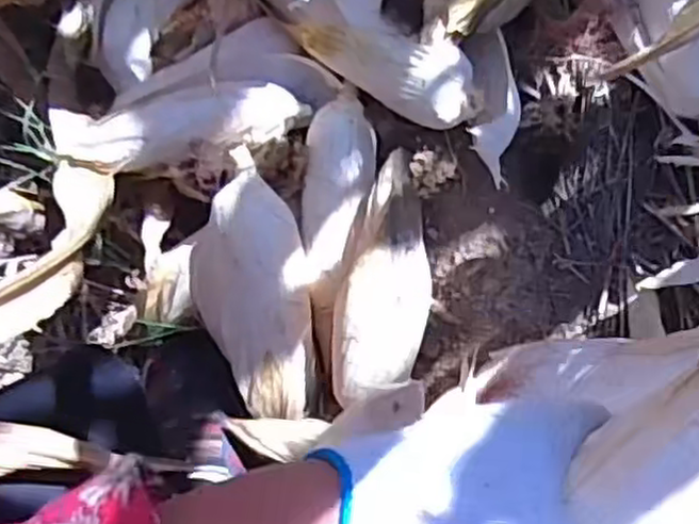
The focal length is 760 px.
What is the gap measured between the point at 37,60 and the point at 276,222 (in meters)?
0.235

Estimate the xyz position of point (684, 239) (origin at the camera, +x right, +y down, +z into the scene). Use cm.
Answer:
(27.9, -2.0, 59.7)

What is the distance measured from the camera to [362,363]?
574 millimetres

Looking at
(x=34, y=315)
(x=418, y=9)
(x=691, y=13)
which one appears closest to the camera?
(x=691, y=13)

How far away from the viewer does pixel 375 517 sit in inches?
9.37

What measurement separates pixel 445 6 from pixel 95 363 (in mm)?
347

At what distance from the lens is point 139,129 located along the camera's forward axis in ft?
2.017

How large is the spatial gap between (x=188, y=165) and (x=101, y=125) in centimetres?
6.9

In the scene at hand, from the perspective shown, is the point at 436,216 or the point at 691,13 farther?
the point at 436,216

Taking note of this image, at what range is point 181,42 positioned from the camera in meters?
0.652

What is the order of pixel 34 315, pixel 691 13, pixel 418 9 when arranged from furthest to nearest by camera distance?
pixel 418 9
pixel 34 315
pixel 691 13

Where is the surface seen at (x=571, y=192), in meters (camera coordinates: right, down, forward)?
(0.186, -0.058, 0.619)

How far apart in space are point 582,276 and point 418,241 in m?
0.146

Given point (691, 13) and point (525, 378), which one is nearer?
point (691, 13)

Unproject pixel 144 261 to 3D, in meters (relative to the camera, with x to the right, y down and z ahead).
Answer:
(-0.151, 0.003, 0.637)

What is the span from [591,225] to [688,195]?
0.306 feet

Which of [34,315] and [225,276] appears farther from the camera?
[225,276]

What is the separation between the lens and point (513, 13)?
1.971 feet

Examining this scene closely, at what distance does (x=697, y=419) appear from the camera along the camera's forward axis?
0.255 meters

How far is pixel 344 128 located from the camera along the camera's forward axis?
60.6 cm

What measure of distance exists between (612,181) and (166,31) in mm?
372

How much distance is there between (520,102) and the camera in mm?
587

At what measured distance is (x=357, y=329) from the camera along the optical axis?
1.855ft
